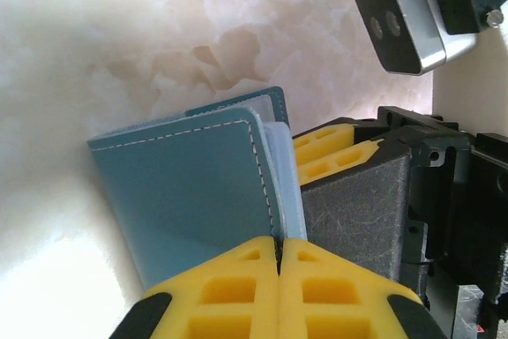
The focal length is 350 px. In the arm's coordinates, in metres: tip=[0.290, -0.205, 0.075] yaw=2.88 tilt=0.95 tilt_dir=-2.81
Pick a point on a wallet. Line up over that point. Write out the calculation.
Wallet: at (184, 189)
Going straight down, the gripper lands at: (156, 219)
Error right in the picture ≈ -0.015 m (measured parallel to the ground, though from here the point appears right of the landing spot)
Error up in the picture ≈ 0.018 m
Picture right, in the arm's axes = (cos(yaw), sin(yaw)) = (cos(2.88), sin(2.88)) = (-0.966, 0.259)
Picture up, in the arm's axes = (-sin(yaw), cos(yaw)) = (-0.259, -0.966)
Move = error right · picture right + error up · picture up = -0.015 · (-0.966, 0.259) + 0.018 · (-0.259, -0.966) = (0.010, -0.021) m
New position = tip + move = (0.290, -0.205) + (0.010, -0.021) = (0.300, -0.226) m
Distance to move = √(0.010² + (-0.021)²) = 0.023 m
Lined up before moving (within 0.02 m)? 0.023 ≥ 0.02, so no
